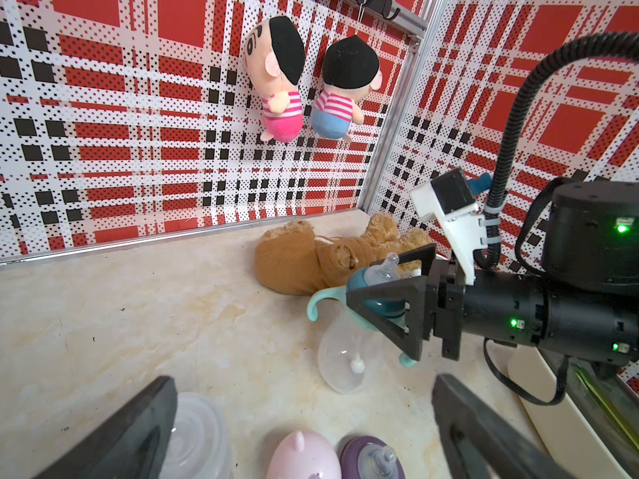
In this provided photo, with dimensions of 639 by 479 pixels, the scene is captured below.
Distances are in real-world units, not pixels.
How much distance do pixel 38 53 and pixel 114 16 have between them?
0.10 m

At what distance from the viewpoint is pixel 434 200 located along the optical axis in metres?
0.23

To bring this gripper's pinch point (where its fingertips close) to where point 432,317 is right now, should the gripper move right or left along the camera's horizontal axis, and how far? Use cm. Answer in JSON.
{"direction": "right", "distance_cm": 9.7}

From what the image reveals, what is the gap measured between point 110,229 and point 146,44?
0.991ft

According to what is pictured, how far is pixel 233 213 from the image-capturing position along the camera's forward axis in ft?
2.08

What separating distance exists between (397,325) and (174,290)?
326 millimetres

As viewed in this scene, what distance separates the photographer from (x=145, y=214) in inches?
19.99

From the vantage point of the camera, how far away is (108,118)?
0.39 meters

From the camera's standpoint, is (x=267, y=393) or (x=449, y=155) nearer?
(x=267, y=393)

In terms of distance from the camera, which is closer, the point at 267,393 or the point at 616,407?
the point at 267,393

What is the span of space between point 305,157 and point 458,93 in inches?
15.54

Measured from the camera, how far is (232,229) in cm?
61.1

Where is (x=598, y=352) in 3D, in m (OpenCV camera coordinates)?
(0.199, 0.076, 0.207)

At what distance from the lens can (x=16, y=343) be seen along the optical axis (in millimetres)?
279

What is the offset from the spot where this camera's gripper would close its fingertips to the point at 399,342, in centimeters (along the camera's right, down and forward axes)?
(7.6, 3.5, 14.8)

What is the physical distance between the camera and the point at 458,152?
698 mm

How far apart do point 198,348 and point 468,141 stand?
71.1cm

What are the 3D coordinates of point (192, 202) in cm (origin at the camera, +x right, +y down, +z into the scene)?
(-27.3, -7.5, 56.0)

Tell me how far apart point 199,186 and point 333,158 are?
370 mm

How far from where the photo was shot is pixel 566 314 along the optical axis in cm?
21.1

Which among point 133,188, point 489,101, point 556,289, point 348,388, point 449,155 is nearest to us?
point 556,289

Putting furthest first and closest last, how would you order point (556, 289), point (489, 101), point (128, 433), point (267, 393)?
point (489, 101) > point (267, 393) > point (556, 289) > point (128, 433)

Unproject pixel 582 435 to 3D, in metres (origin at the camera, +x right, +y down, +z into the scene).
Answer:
(0.292, 0.205, 0.322)

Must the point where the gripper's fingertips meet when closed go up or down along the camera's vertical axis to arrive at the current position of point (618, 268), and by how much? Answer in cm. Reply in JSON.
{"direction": "up", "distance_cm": 3.2}

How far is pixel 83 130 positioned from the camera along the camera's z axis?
14.97 inches

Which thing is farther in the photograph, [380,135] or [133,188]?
[380,135]

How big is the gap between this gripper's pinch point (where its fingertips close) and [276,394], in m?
0.26
